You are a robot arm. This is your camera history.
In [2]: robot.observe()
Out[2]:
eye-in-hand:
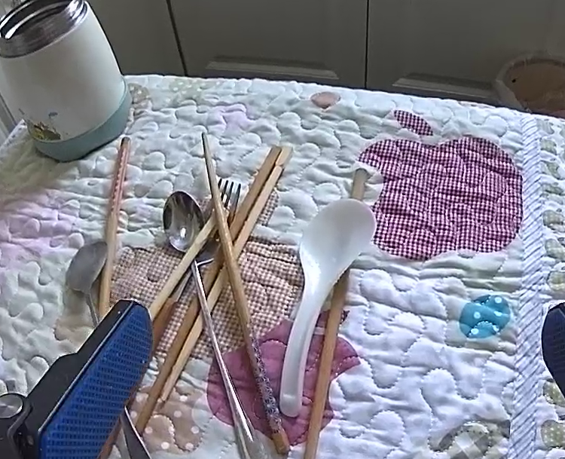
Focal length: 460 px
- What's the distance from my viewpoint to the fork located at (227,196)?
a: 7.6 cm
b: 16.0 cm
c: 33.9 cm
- c
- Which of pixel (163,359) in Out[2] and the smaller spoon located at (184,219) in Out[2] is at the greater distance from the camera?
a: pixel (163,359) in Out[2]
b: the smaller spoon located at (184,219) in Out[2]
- b
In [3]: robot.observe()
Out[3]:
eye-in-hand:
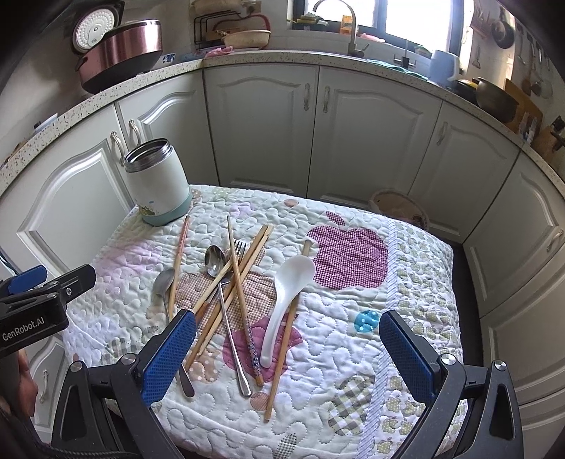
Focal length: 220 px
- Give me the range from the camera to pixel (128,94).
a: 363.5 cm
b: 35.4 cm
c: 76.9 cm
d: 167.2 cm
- b
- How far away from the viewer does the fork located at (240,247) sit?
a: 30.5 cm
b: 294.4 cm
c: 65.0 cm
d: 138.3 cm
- a
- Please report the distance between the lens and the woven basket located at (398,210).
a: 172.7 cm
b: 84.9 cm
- b
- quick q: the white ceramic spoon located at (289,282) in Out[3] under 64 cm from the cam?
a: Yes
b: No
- a
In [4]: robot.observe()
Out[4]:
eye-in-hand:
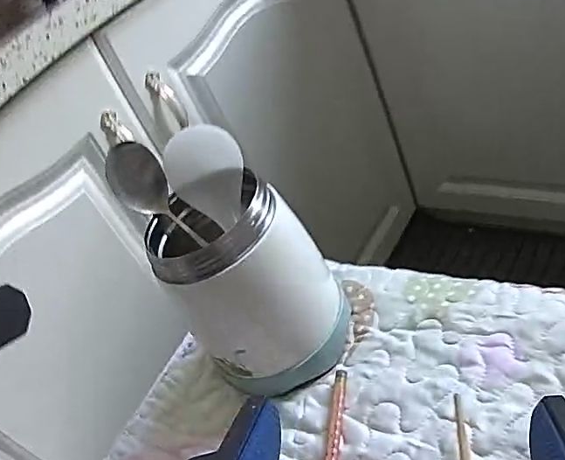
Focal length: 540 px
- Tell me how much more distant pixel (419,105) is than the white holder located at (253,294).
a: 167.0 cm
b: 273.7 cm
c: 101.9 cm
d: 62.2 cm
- d
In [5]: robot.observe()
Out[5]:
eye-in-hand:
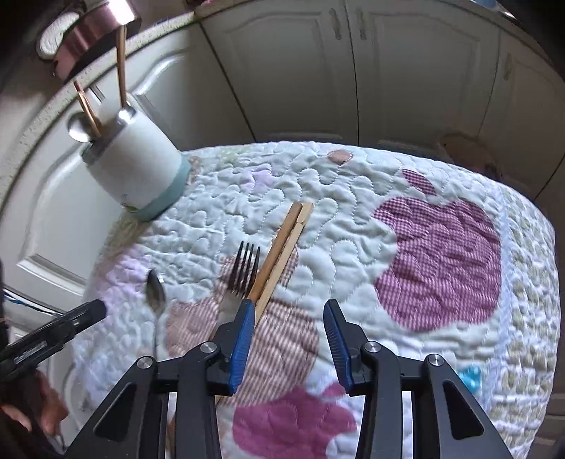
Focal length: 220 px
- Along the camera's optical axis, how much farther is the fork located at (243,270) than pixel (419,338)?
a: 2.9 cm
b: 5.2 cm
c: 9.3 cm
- b
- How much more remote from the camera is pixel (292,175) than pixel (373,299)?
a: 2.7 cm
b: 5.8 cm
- b
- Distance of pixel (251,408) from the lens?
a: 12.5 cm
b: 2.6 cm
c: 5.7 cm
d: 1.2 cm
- a
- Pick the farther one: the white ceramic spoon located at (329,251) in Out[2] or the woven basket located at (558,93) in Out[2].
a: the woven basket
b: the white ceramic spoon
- a
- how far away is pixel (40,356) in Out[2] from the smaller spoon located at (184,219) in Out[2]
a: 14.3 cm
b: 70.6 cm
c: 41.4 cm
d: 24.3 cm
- a
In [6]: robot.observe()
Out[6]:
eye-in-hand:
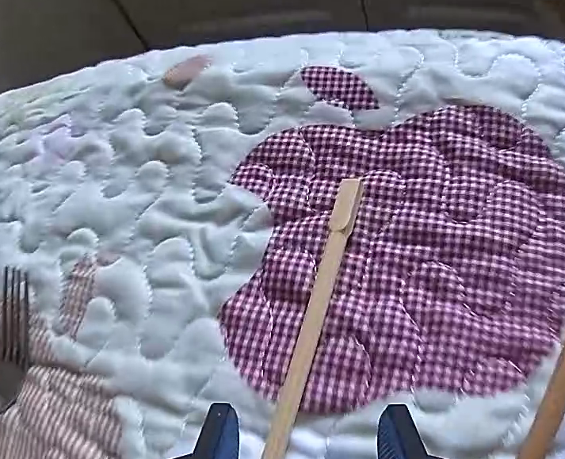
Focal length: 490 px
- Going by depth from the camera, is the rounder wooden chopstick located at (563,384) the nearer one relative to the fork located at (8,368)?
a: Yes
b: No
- a
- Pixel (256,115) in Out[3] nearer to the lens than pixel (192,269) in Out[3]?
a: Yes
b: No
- b
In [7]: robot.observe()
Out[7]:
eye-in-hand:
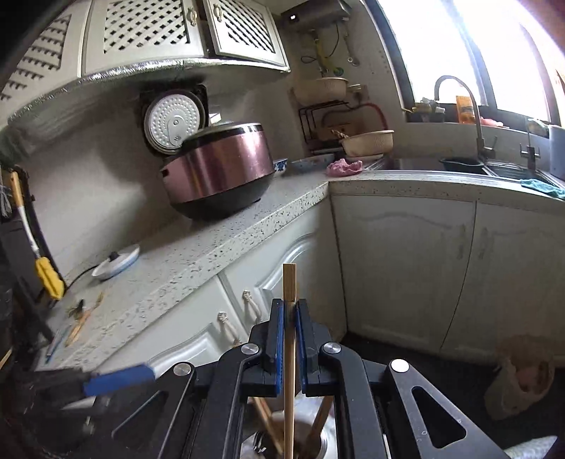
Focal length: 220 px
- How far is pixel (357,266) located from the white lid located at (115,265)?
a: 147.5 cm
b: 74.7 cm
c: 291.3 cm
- b
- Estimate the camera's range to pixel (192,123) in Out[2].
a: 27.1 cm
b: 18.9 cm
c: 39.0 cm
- c
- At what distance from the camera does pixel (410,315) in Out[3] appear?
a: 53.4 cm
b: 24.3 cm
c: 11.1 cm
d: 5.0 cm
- b
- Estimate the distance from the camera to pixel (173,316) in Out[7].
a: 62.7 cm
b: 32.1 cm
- b
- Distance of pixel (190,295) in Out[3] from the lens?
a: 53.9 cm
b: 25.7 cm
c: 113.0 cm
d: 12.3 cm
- b
